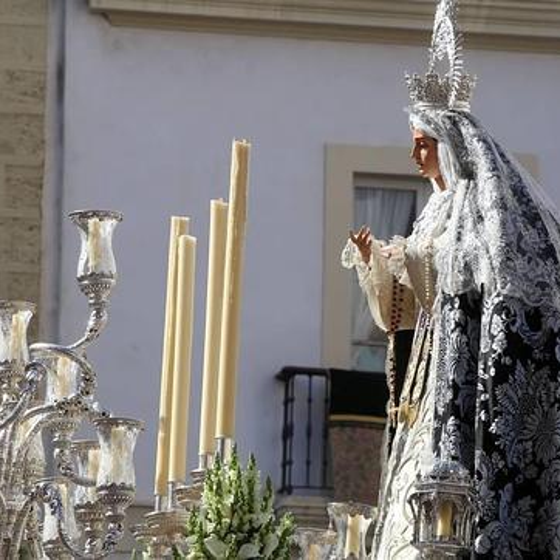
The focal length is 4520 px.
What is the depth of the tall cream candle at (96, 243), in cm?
1143.0
